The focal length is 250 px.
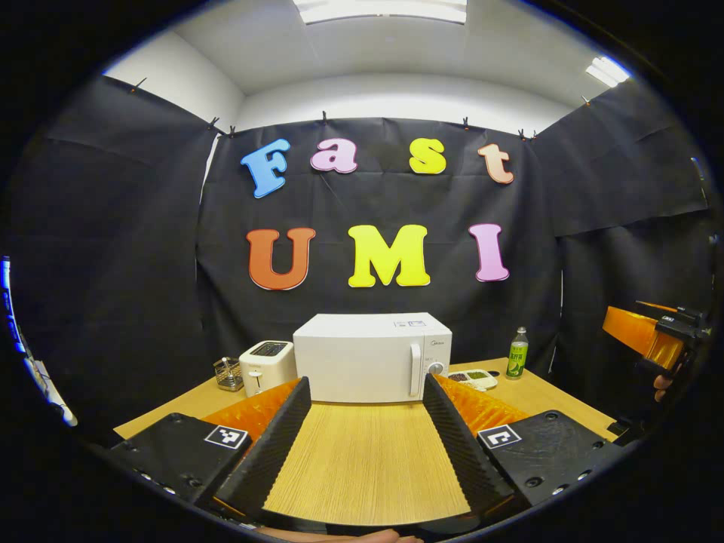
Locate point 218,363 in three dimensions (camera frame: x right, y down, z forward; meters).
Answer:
(-0.417, 0.297, 0.558)

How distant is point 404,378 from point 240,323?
2.398 ft

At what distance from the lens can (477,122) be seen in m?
1.014

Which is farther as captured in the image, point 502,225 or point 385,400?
point 502,225

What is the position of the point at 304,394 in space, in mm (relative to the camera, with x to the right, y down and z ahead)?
(-37, 87, 129)

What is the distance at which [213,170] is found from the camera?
3.048ft

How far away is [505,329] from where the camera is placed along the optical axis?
2.971 feet

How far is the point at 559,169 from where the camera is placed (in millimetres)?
780

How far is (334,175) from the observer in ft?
3.301

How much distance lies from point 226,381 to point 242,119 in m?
1.567

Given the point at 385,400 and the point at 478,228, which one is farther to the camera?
the point at 478,228

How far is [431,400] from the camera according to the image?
0.121 meters

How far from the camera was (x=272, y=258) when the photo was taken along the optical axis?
959mm

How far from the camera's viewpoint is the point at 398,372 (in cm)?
54.2

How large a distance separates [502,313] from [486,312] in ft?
0.276

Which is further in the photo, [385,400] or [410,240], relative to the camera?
[410,240]

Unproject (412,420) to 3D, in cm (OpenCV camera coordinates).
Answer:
(11.5, 40.1, 46.2)

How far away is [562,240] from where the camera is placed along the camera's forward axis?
2.722ft

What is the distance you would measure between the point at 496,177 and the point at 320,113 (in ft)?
3.306

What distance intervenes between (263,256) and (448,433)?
99.3 centimetres

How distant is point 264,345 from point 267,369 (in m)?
0.145
